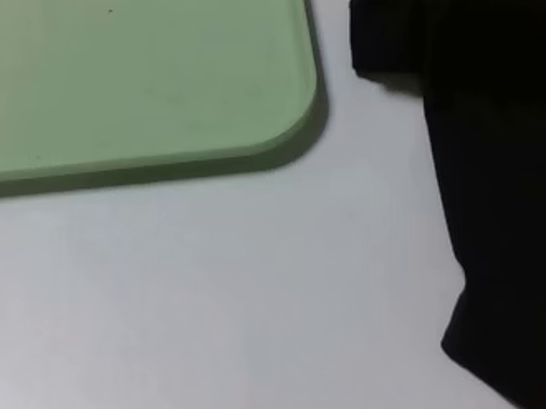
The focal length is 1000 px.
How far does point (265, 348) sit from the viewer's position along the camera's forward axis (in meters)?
0.379

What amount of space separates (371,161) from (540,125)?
6.8 cm

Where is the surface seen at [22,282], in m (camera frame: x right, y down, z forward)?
(-0.098, 0.031, 0.390)

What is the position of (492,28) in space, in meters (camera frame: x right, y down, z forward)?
(0.084, -0.068, 0.395)

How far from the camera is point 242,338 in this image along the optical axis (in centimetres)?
38.0

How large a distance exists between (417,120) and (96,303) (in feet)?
0.504

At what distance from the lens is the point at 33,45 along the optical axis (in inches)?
17.44

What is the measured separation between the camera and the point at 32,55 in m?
0.440

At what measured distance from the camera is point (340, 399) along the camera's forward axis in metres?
0.370

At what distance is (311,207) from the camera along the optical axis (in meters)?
0.407

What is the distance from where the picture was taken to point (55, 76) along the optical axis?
435mm

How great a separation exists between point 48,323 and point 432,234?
0.502 ft

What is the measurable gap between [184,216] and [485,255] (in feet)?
0.385

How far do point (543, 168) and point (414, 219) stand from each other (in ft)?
0.178

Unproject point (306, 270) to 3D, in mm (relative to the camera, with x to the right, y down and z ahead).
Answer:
(13, 26, 394)

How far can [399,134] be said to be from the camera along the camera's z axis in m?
0.424

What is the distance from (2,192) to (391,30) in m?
0.174

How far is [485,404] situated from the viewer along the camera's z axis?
1.213 feet
